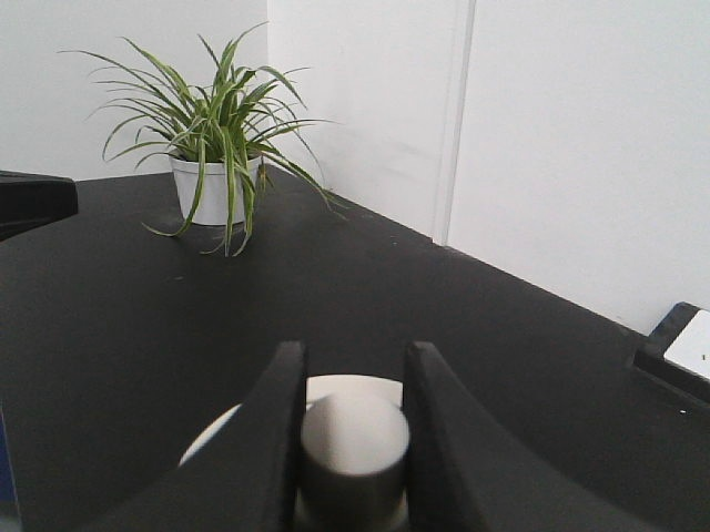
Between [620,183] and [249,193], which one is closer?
[620,183]

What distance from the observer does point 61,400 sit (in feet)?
1.863

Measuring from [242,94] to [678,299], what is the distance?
80.7cm

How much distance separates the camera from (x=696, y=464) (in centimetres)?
52.6

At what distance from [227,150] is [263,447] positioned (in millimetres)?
943

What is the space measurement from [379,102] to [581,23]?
0.469 m

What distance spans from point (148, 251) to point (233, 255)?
0.486 ft

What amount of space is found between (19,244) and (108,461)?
61.3 centimetres

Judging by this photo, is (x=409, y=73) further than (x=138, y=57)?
No

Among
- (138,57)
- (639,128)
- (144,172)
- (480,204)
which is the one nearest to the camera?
(639,128)

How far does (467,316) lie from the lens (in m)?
0.784

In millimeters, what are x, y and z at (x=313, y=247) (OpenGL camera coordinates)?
(-79, 3, -1002)

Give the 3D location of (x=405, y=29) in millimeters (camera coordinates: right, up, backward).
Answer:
(95, 423, -1039)

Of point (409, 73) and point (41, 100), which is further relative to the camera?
point (41, 100)

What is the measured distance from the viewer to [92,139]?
1266 millimetres

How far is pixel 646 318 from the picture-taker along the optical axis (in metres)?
0.754

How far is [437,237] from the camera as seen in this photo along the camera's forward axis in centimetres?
105.6

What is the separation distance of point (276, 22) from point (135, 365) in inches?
42.22

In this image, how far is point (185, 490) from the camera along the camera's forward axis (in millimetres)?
63

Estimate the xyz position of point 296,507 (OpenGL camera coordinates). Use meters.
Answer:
(-0.011, -0.049, -0.102)

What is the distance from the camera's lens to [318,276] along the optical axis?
88.4 centimetres

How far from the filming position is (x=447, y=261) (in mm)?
976

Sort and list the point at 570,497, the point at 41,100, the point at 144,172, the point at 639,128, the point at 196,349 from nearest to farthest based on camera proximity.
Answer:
the point at 570,497 < the point at 196,349 < the point at 639,128 < the point at 41,100 < the point at 144,172
